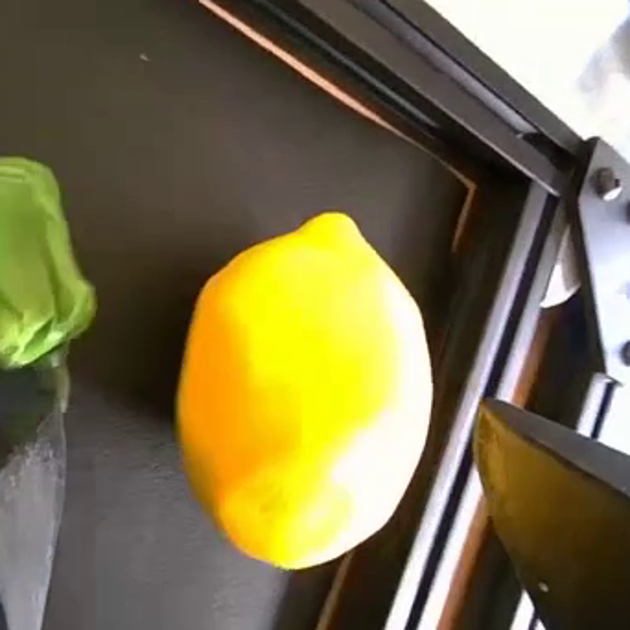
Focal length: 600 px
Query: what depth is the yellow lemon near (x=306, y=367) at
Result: About 11.2 cm.
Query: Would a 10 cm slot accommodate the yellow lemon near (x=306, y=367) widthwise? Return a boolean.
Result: true
